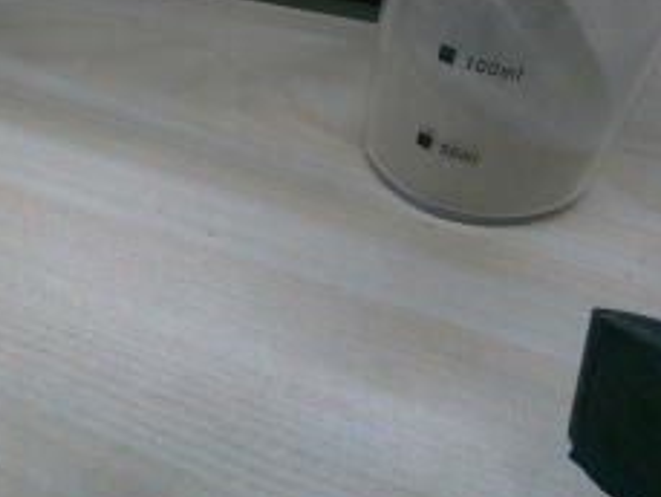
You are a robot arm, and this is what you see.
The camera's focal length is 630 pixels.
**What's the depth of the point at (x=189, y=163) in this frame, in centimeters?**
I'd say 16.6 cm.

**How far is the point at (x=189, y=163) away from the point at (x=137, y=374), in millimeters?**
I'd say 65 mm.

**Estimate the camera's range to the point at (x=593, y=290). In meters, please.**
0.149 m or so.

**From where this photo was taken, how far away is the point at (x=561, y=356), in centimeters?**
It's roughly 13.7 cm from the lens.

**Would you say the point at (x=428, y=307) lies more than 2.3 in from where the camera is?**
Yes

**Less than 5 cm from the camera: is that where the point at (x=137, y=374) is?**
No

